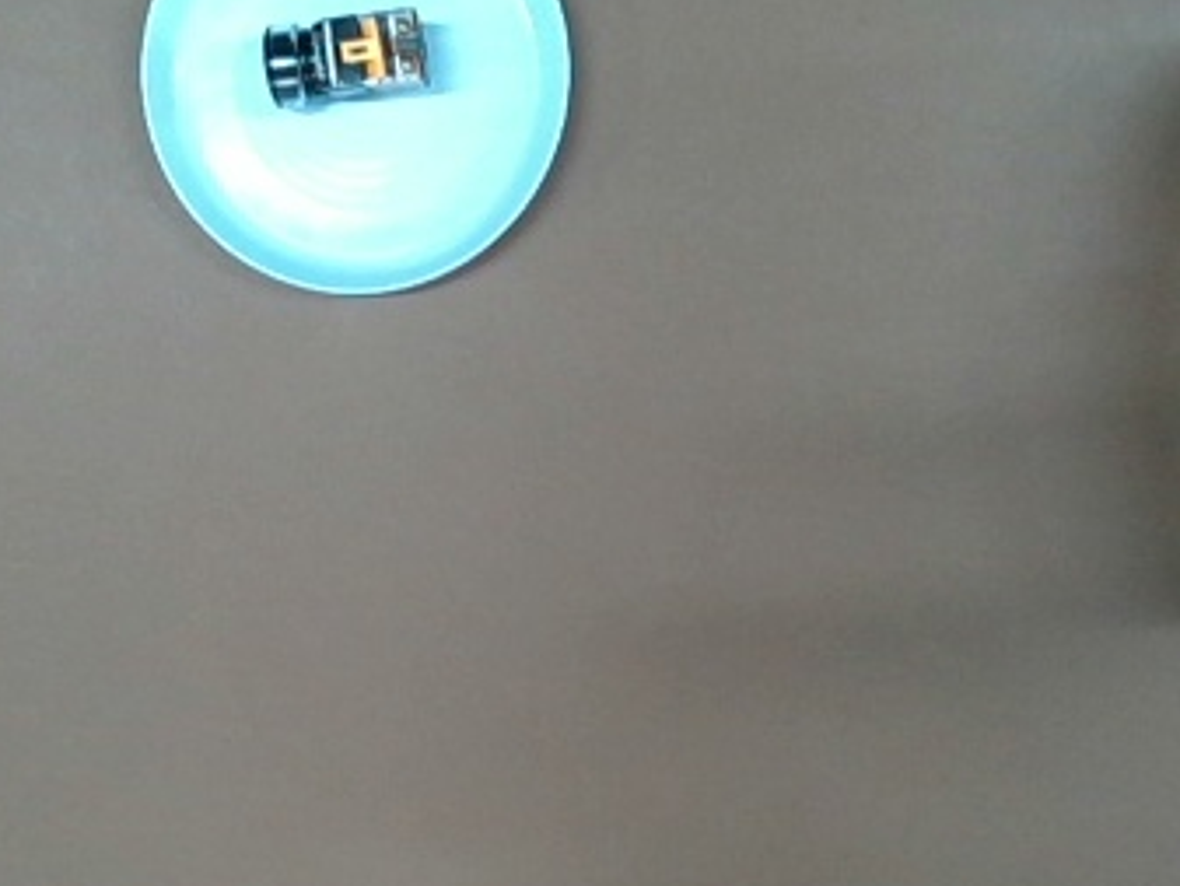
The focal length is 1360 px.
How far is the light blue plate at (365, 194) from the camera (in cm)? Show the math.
Physical size: about 18.5 cm
Opposite edges: (141, 71), (568, 71)
Size in pixels = 568 - 141 = 427 px
Depth = focal length * physical size / size in pixels = 1360 * 18.5 / 427 = 58.9 cm
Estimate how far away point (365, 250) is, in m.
0.606
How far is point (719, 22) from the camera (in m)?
0.589
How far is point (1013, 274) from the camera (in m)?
0.599
